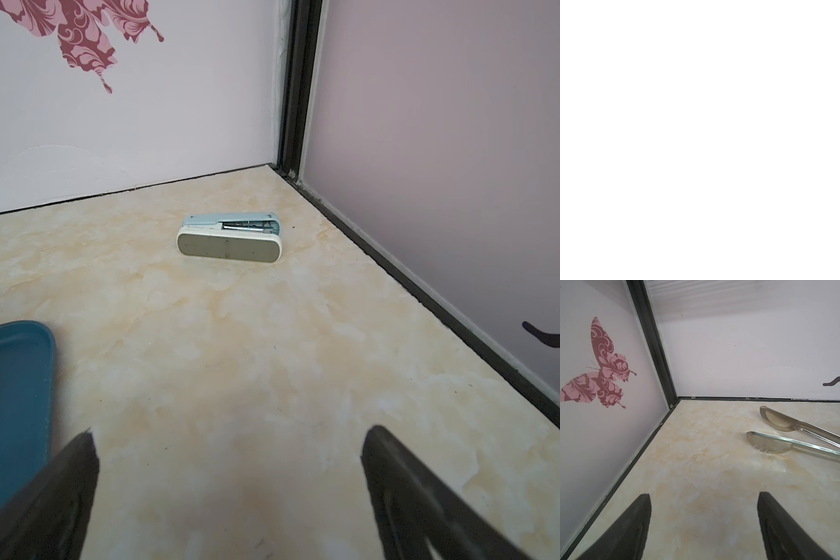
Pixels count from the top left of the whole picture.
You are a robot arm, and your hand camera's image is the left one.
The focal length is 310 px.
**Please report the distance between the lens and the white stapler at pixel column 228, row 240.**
Its depth is about 31.0 cm.

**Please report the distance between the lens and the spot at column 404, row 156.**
Its depth is about 36.7 cm.

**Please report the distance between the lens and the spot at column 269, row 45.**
Its depth is about 45.2 cm.

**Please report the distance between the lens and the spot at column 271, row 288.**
Its depth is about 30.5 cm.

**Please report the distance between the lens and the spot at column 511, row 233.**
Its depth is about 30.1 cm.

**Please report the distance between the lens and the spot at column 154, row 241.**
Its depth is about 34.3 cm.

